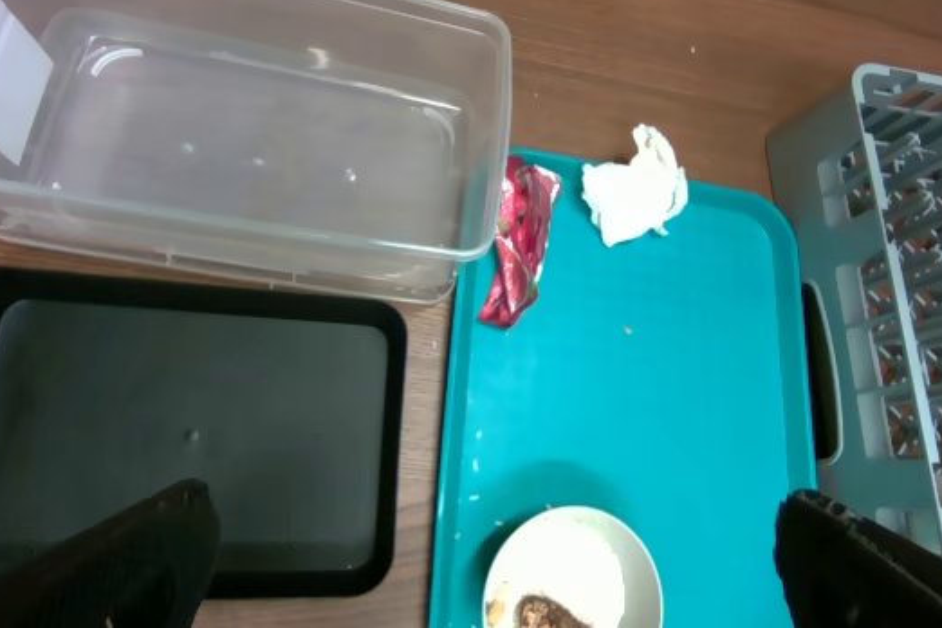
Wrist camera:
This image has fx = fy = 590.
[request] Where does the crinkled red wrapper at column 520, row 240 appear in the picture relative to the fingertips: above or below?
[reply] above
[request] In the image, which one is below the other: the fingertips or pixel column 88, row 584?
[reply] pixel column 88, row 584
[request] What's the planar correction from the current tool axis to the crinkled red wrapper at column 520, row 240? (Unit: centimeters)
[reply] right: 1.6 cm; down: 8.5 cm
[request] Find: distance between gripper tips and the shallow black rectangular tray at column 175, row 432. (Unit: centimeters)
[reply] roughly 35.7 cm
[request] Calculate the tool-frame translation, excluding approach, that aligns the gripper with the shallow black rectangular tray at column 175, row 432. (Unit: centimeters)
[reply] left: 21.1 cm; down: 17.0 cm
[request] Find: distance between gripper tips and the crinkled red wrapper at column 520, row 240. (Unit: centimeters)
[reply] roughly 37.4 cm
